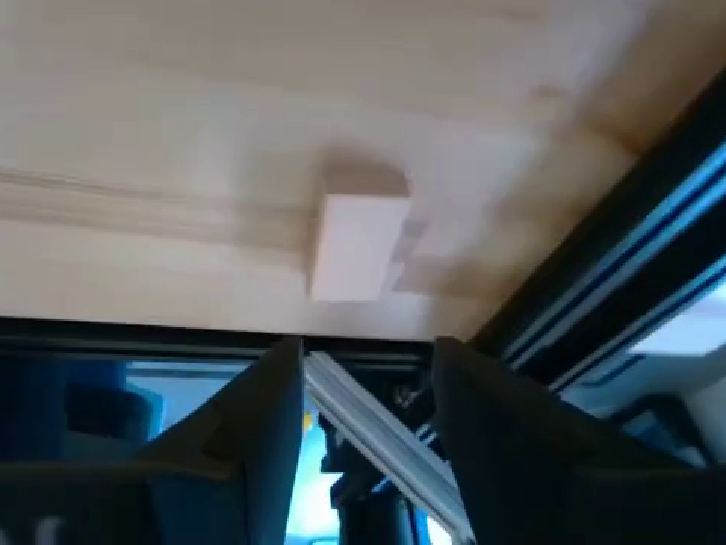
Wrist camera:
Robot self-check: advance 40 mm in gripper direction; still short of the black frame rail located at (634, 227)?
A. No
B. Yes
B.
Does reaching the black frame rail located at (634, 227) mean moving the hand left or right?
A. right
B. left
A.
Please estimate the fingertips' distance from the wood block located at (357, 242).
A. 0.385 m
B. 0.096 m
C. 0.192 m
B.
